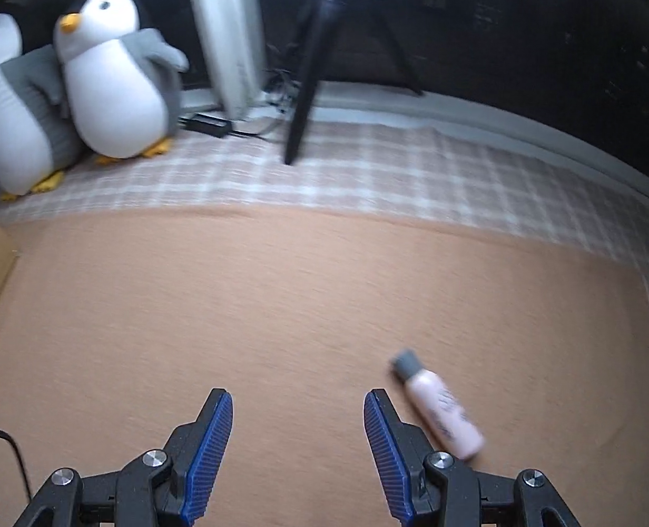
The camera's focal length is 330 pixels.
depth at the peach table cover at (296, 289) = 21.6 centimetres
the surface at (528, 224) distance from lens = 26.3 centimetres
viewer distance to the surface at (95, 337) = 19.3 centimetres
larger camera distance the surface at (401, 414) or the surface at (72, 267) = the surface at (72, 267)
